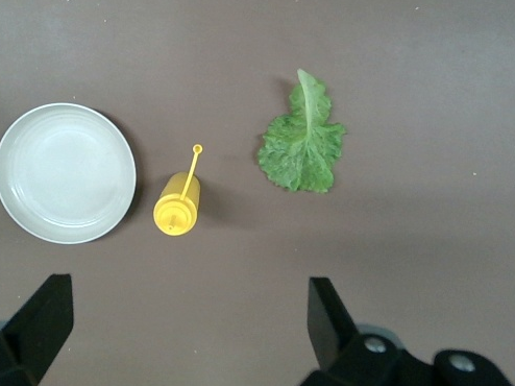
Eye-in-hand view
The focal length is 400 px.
From the camera's angle, does the lettuce leaf head right if it's pushed away from the yellow squeeze bottle at (174, 211)?

yes

To approach the yellow squeeze bottle at (174, 211), should a gripper at the image's centre head left or right in the picture?

left

